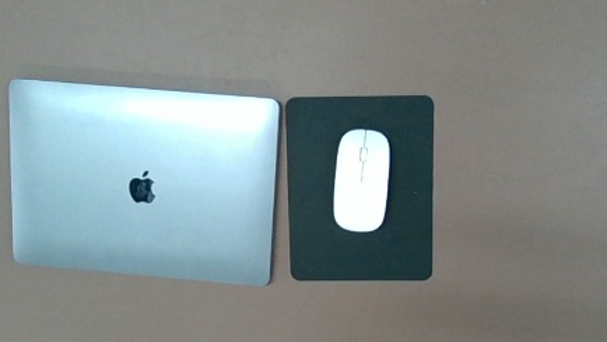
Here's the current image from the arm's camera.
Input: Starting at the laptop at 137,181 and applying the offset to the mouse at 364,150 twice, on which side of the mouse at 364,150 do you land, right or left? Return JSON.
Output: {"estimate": "right"}
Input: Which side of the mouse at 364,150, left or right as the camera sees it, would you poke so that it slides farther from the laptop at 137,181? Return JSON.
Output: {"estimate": "left"}
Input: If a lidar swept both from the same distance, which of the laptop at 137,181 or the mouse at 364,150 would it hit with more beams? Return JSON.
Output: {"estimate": "the laptop"}
